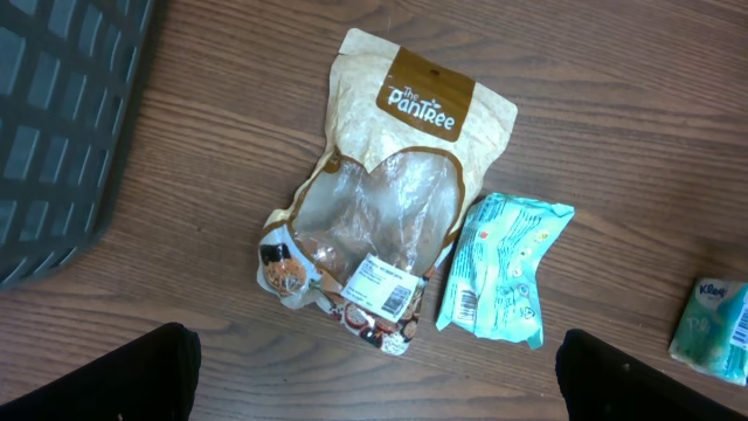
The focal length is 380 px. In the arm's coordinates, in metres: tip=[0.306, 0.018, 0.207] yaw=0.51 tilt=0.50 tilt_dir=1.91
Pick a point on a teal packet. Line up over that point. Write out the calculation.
Teal packet: at (516, 223)
Spot straight below the gripper: (349, 267)
Error right in the picture ≈ 0.125 m
Error up in the picture ≈ 0.032 m
Picture right, in the arm's axes = (cos(yaw), sin(yaw)) = (cos(0.51), sin(0.51)) = (0.873, 0.488)
Picture up, in the arm's axes = (-sin(yaw), cos(yaw)) = (-0.488, 0.873)
Move = error right × picture right + error up × picture up = 0.125 × (0.873, 0.488) + 0.032 × (-0.488, 0.873) = (0.094, 0.089) m
New position = tip + move = (0.306, 0.018) + (0.094, 0.089) = (0.400, 0.107) m
Distance to move = √(0.094² + 0.089²) = 0.129 m
Lined up before the move (within 0.02 m)? 0.129 ≥ 0.02, so no
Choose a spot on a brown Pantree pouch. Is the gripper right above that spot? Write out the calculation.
Brown Pantree pouch: at (354, 246)
Spot straight below the gripper: (349, 267)
Error right in the picture ≈ 0.004 m
Error up in the picture ≈ 0.015 m
Picture right, in the arm's axes = (cos(yaw), sin(yaw)) = (cos(0.51), sin(0.51)) = (0.873, 0.488)
Picture up, in the arm's axes = (-sin(yaw), cos(yaw)) = (-0.488, 0.873)
Move = error right × picture right + error up × picture up = 0.004 × (0.873, 0.488) + 0.015 × (-0.488, 0.873) = (-0.004, 0.015) m
New position = tip + move = (0.306, 0.018) + (-0.004, 0.015) = (0.302, 0.033) m
Distance to move = √((-0.004)² + 0.015²) = 0.016 m
Lined up (within 0.02 m)? 0.016 < 0.02, so yes
